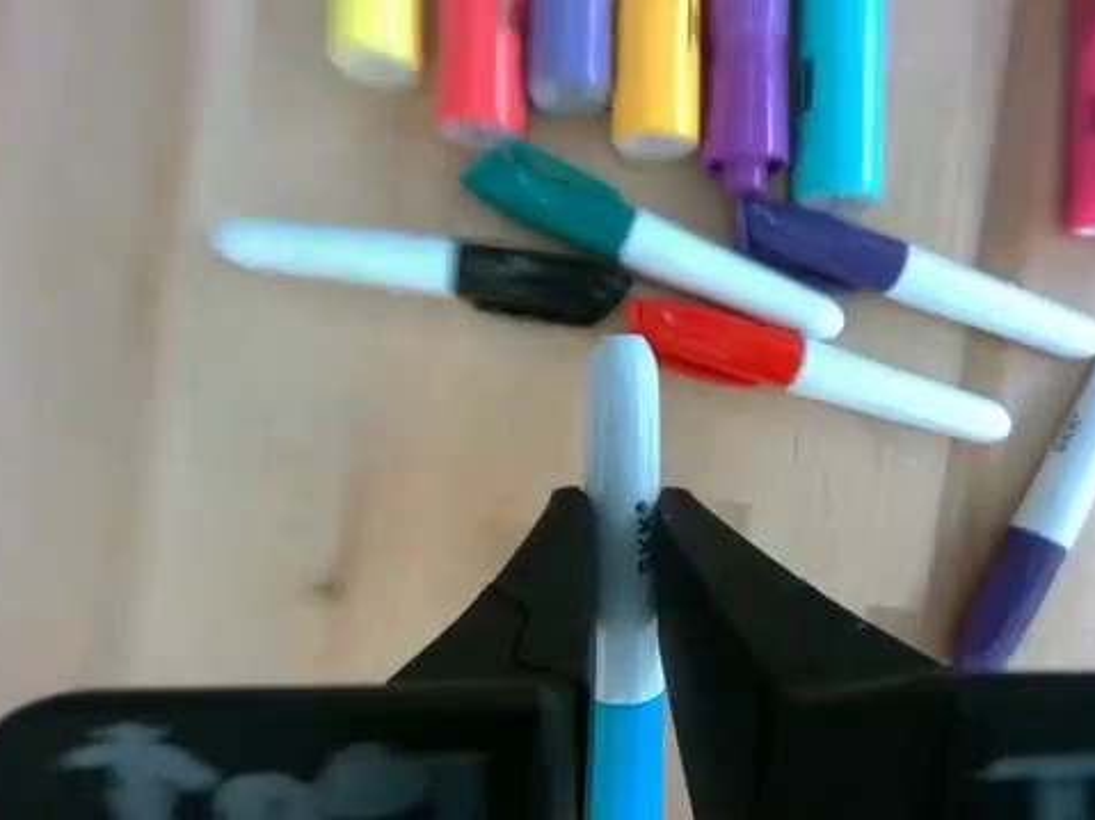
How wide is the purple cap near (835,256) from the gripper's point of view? around 0.6 inches
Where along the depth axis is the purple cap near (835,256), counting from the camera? around 6.2 inches
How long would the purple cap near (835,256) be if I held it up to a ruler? around 1.4 inches
